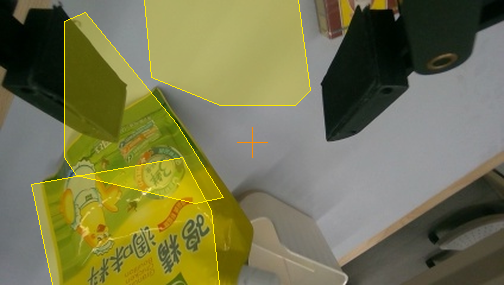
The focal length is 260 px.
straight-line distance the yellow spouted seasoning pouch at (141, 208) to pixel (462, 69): 338 millimetres.
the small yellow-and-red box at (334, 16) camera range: 199 millimetres.
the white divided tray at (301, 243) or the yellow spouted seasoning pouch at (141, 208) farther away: The white divided tray.
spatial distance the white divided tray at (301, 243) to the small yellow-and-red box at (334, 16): 225 millimetres.
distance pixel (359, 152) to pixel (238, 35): 201 millimetres.
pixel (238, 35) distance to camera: 220 millimetres.
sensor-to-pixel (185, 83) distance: 237 millimetres.
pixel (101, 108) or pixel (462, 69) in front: Pixel (101, 108).
